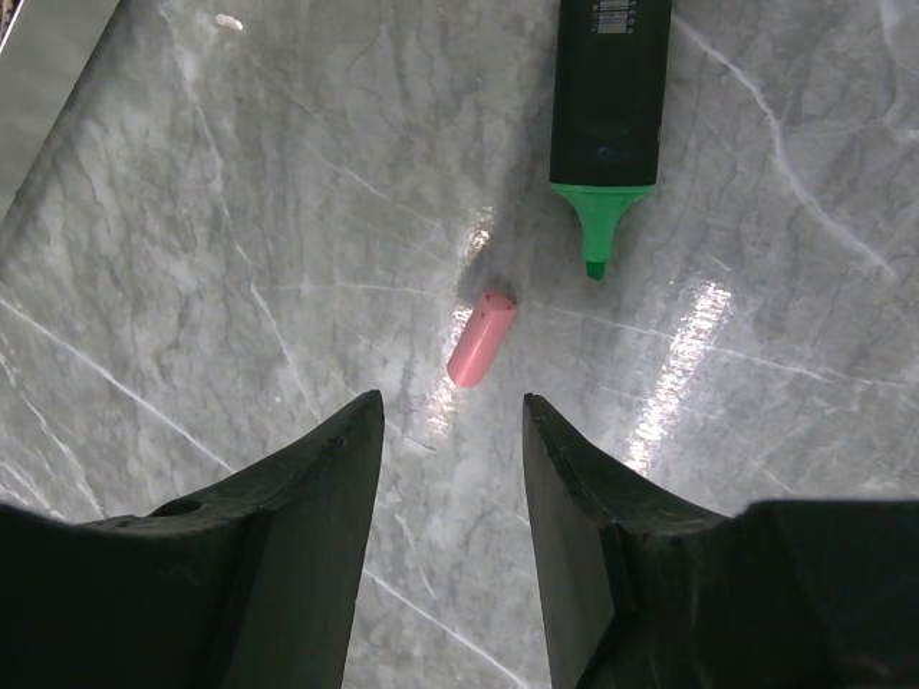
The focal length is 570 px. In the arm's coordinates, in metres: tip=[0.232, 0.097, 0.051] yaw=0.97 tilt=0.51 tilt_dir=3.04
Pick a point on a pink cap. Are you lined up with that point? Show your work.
Pink cap: at (486, 329)
Where the gripper would land: (484, 353)
Gap right in the picture ≈ 0.000 m
Gap up in the picture ≈ 0.009 m
Picture right, in the arm's axes = (cos(yaw), sin(yaw)) = (cos(0.97), sin(0.97)) = (0.565, 0.825)
Picture up, in the arm's axes = (-sin(yaw), cos(yaw)) = (-0.825, 0.565)
Move = gap right · picture right + gap up · picture up = 0.000 · (0.565, 0.825) + 0.009 · (-0.825, 0.565) = (-0.007, 0.005) m
New position = tip + move = (0.232, 0.097) + (-0.007, 0.005) = (0.225, 0.102) m
Length of the move = √((-0.007)² + 0.005²) = 0.009 m
Lined up (within 0.02 m)? 0.009 < 0.02, so yes
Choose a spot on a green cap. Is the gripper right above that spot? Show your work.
Green cap: at (600, 207)
Where the gripper would land: (484, 353)
Gap right in the picture ≈ 0.032 m
Gap up in the picture ≈ 0.050 m
Picture right, in the arm's axes = (cos(yaw), sin(yaw)) = (cos(0.97), sin(0.97)) = (0.565, 0.825)
Picture up, in the arm's axes = (-sin(yaw), cos(yaw)) = (-0.825, 0.565)
Move = gap right · picture right + gap up · picture up = 0.032 · (0.565, 0.825) + 0.050 · (-0.825, 0.565) = (-0.023, 0.055) m
New position = tip + move = (0.232, 0.097) + (-0.023, 0.055) = (0.209, 0.152) m
Length of the move = √((-0.023)² + 0.055²) = 0.060 m
Lined up (within 0.02 m)? 0.060 ≥ 0.02, so no
